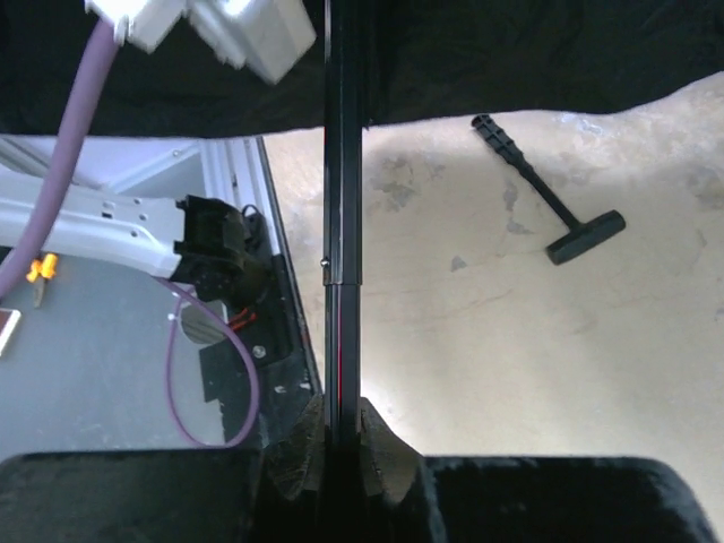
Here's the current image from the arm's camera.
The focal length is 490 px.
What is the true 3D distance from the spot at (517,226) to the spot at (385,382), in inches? I'd say 8.3 inches.
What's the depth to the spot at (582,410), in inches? Looks like 16.8 inches.
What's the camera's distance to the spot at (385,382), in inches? Estimated at 19.6 inches.
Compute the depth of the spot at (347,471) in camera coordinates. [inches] I'd estimate 4.1 inches.
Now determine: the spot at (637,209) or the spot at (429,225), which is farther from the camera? The spot at (429,225) sits farther back.
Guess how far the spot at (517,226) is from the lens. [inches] It's roughly 20.3 inches from the lens.
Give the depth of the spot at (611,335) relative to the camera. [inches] About 17.5 inches from the camera.
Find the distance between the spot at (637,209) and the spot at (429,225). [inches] ~8.1 inches
